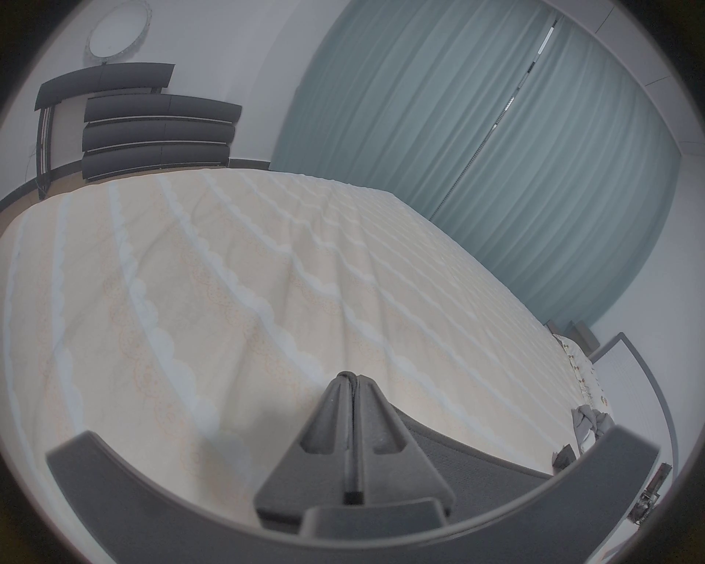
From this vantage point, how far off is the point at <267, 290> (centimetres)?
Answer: 16.8
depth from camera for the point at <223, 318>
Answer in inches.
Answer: 5.1
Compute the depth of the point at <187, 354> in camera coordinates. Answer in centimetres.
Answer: 9.7
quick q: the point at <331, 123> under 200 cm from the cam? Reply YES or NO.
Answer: YES
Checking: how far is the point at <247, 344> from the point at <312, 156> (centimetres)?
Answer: 193.6
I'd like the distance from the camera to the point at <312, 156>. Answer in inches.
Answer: 62.4
